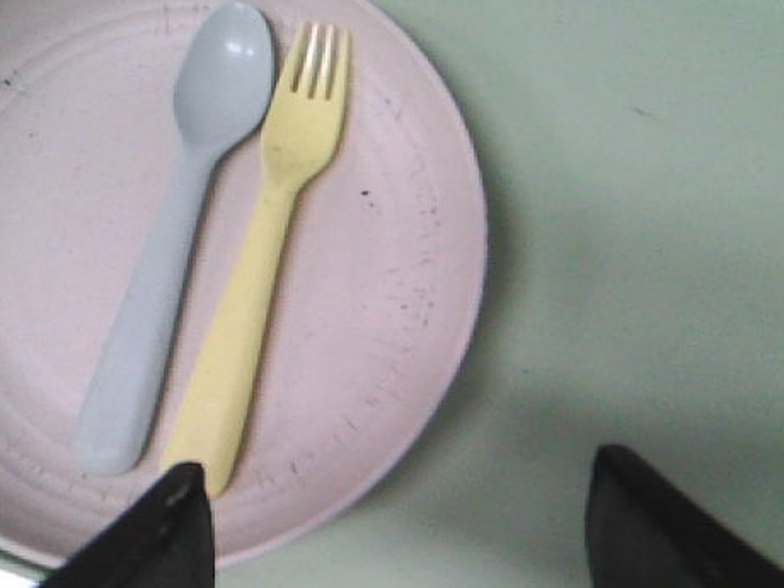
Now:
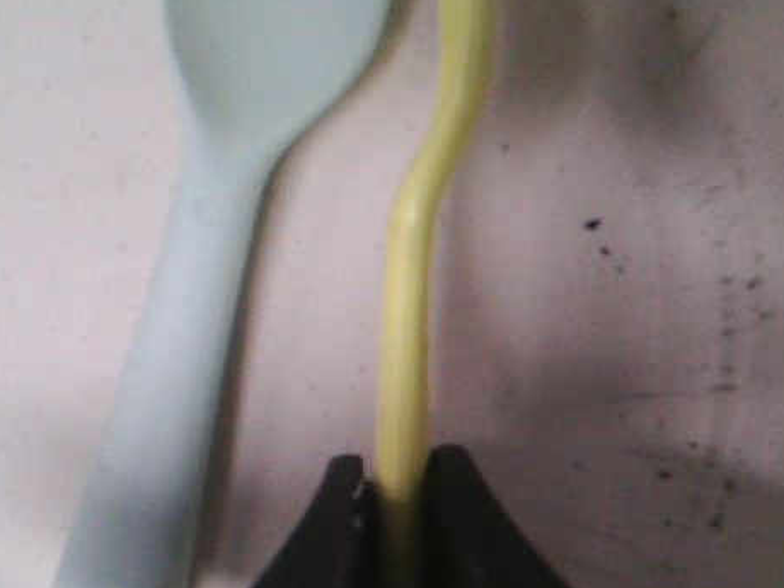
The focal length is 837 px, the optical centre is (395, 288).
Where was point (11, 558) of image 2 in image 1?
[77, 358]
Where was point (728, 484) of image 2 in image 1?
[430, 304]
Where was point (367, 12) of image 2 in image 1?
[259, 101]
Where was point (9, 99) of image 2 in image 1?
[98, 145]
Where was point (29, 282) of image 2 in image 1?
[99, 224]
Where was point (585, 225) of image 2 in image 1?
[361, 193]
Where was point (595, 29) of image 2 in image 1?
[360, 109]
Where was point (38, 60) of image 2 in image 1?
[113, 128]
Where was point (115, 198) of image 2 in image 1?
[143, 186]
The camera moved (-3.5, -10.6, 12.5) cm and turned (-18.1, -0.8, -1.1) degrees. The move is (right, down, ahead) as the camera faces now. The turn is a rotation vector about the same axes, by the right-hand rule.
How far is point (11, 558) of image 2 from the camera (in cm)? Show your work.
Same point in image 1: (77, 358)
Lens distortion: small
Without the rotation = (77, 358) rotated by (18.1, 0.8, 1.1) degrees = (84, 84)
Shift in y = 84 - 558 = -474 px
Pixels from centre = 84 - 288 = -204 px
Depth = (focal length * move down - pixels from centre * move ahead) / shift = (837 * (-10.6) - (-204) * 12.5) / (-474) = (-8872.2 - (-2550)) / (-474) = -6322.2 / (-474) = 13.3 cm
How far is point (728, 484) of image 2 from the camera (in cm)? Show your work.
Same point in image 1: (430, 304)
Lens distortion: small
Without the rotation = (430, 304) rotated by (18.1, 0.8, 1.1) degrees = (446, 33)
Shift in y = 33 - 484 = -451 px
Pixels from centre = 33 - 288 = -255 px
Depth = (focal length * move down - pixels from centre * move ahead) / shift = (837 * (-10.6) - (-255) * 12.5) / (-451) = (-8872.2 - (-3187.5)) / (-451) = -5684.7 / (-451) = 12.6 cm
